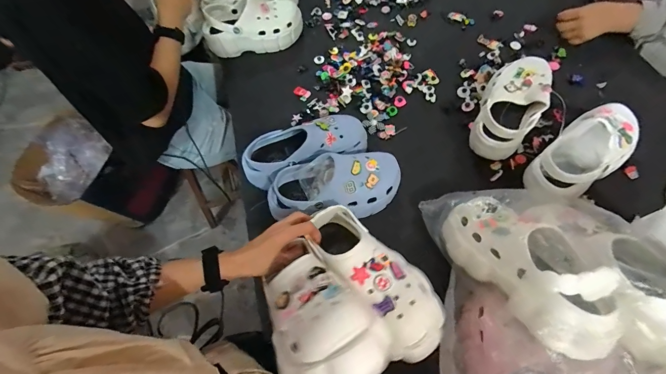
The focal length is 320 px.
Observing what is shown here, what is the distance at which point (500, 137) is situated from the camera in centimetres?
60.9

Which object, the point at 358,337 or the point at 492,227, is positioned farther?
the point at 492,227

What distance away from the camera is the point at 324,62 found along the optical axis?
0.801 m

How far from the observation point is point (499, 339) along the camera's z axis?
1.415ft

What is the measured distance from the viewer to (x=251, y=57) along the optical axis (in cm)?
84.7

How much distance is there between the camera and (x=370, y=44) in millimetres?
824

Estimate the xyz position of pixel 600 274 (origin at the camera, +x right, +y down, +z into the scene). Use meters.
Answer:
(0.311, 0.102, 0.374)

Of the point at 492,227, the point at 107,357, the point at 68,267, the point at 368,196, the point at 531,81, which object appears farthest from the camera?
the point at 531,81

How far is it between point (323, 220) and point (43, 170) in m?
1.187

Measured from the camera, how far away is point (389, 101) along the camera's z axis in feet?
2.438

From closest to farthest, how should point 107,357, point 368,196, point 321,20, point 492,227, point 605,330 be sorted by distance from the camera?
point 107,357, point 605,330, point 492,227, point 368,196, point 321,20

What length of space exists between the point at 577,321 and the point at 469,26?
74.4 cm

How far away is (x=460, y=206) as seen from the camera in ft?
1.822

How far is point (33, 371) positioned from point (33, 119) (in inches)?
86.49

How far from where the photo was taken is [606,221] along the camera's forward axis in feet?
1.584

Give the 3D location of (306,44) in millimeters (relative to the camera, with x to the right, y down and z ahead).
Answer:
(-69, -372, 839)

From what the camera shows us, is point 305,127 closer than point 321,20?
Yes

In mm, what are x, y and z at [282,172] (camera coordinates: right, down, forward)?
(-93, -28, 598)

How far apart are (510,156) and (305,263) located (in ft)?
1.593

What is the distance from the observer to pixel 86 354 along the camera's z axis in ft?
0.714

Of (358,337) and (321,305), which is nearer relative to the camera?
(358,337)

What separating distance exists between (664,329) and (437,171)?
1.283 ft

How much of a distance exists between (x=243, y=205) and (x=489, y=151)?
43.30 inches
